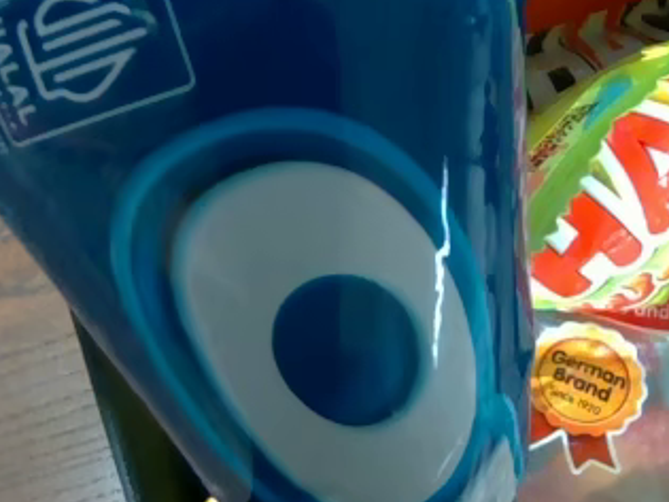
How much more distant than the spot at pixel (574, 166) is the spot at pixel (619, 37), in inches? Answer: Around 1.3 inches deeper.
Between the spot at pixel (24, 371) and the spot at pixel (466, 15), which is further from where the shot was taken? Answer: The spot at pixel (24, 371), it's more distant.
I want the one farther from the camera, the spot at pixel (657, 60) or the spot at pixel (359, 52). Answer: It's the spot at pixel (657, 60).
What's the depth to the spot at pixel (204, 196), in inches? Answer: It's 2.4 inches away.
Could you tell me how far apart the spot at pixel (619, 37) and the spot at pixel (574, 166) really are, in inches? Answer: Around 2.1 inches, point to point.
